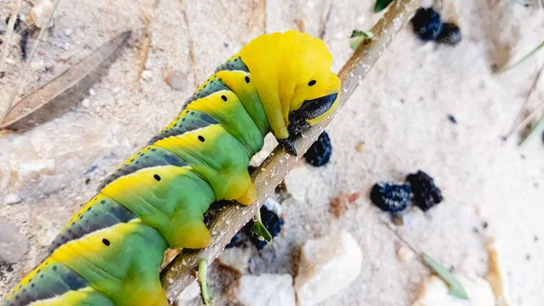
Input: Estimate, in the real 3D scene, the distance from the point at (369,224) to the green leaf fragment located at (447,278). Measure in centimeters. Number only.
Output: 2.0
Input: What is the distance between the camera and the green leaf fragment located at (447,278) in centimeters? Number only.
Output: 13.6
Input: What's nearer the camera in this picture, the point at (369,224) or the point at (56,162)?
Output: point at (56,162)
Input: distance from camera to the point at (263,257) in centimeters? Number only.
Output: 13.3
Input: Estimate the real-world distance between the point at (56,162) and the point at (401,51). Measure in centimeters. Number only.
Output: 8.7
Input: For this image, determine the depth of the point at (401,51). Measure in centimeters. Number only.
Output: 16.0
